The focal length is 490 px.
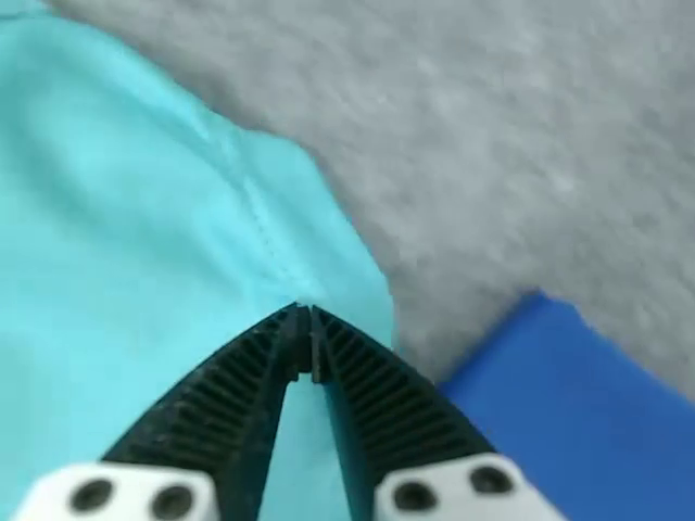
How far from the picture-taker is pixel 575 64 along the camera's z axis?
13.3cm

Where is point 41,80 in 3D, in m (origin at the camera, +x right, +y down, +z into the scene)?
(-0.075, -0.043, 0.124)

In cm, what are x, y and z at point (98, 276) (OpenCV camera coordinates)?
(-6.9, 0.6, 14.0)

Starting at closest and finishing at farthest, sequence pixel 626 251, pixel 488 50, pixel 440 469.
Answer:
pixel 440 469 < pixel 488 50 < pixel 626 251

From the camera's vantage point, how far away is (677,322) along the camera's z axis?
163 mm

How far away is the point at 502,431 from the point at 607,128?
0.315 ft

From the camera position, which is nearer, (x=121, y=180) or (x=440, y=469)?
(x=440, y=469)

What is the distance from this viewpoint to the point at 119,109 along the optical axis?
12.8cm

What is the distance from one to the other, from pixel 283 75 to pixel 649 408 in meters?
0.150

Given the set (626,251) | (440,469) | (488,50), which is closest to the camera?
(440,469)

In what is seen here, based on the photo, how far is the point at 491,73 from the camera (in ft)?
0.435

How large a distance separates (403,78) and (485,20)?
25mm

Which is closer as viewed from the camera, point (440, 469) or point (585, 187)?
point (440, 469)

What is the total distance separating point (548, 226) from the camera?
5.85 inches

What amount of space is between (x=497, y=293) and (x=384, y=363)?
0.061 metres

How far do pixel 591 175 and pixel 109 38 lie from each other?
136mm

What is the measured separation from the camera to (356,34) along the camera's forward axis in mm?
128

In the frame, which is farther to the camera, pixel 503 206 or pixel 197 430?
pixel 503 206

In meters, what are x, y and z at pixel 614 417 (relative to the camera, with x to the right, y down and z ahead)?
(0.086, 0.051, 0.155)

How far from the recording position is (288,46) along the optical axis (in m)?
0.128

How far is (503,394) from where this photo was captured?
152mm

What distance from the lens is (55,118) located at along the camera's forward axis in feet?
0.417

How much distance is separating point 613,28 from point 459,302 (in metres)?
0.086
